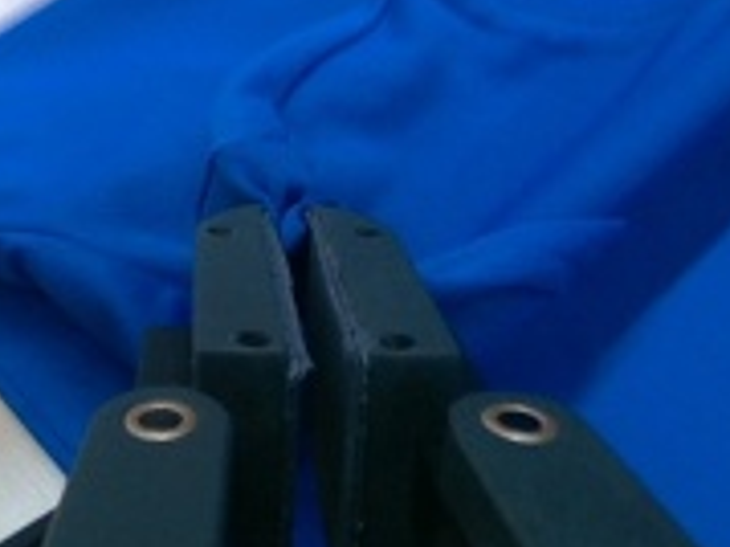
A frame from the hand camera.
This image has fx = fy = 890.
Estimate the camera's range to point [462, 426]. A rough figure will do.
0.08 meters
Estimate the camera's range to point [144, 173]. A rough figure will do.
0.17 meters
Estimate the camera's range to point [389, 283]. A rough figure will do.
0.09 meters
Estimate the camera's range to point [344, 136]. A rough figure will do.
0.18 meters
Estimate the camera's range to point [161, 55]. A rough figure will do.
0.20 meters
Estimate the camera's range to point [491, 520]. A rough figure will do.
0.07 meters
